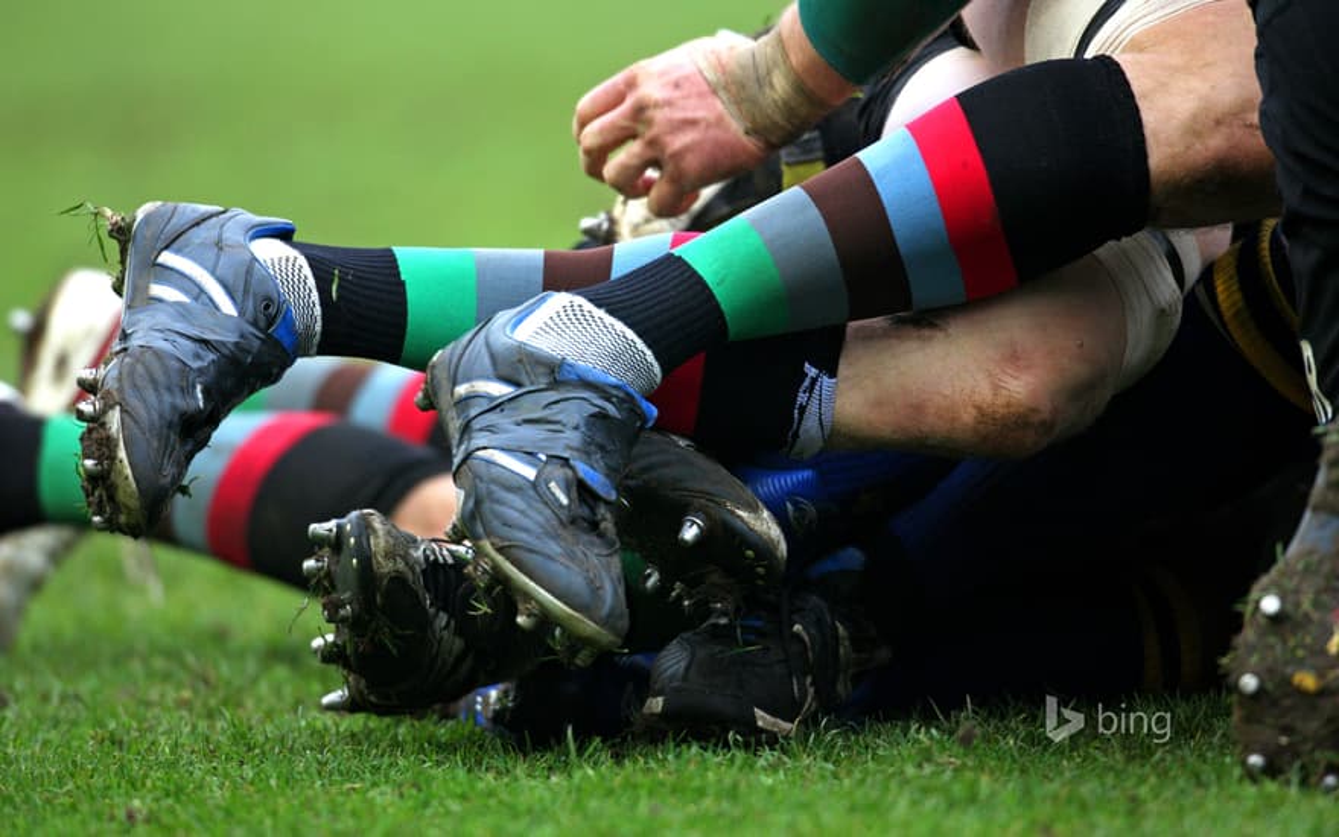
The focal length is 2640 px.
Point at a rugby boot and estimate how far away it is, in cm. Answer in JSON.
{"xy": [542, 467], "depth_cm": 163.9}
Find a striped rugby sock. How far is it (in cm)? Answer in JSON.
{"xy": [910, 216], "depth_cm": 176.2}
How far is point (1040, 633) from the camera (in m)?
2.00
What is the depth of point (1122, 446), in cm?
198.7
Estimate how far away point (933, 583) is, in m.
1.99
